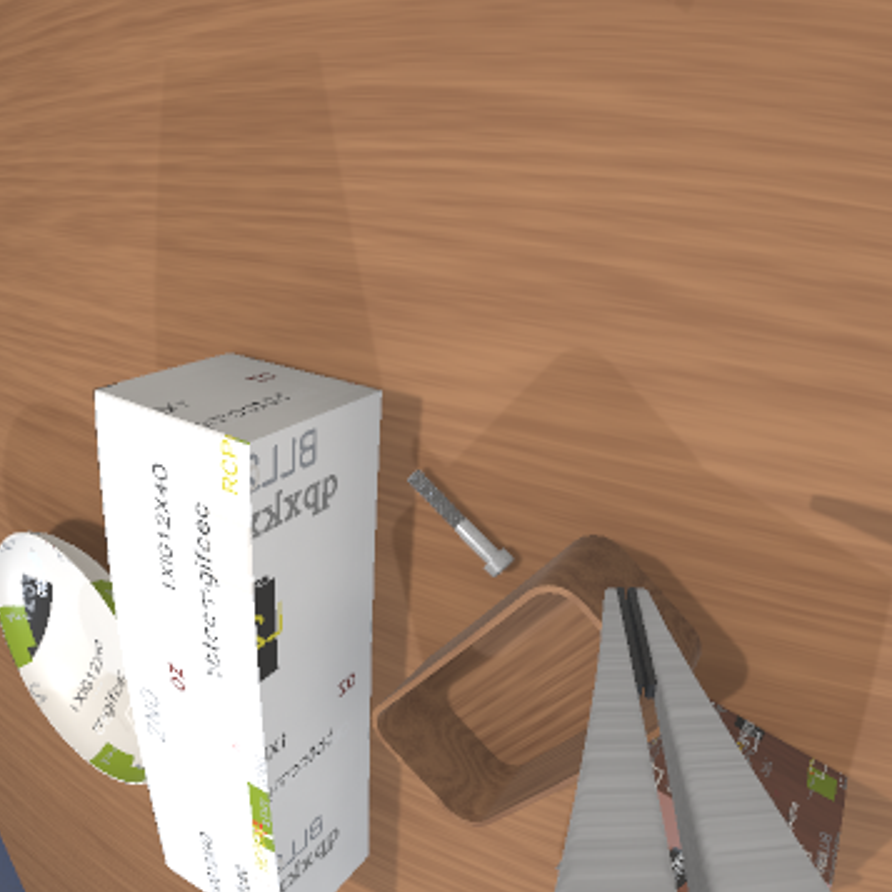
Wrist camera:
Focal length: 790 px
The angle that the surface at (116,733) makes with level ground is 39°.
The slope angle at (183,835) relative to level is 0°.
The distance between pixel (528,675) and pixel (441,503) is 0.07 m.
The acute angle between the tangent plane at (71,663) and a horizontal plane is 33°.
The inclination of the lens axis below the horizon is 56°.
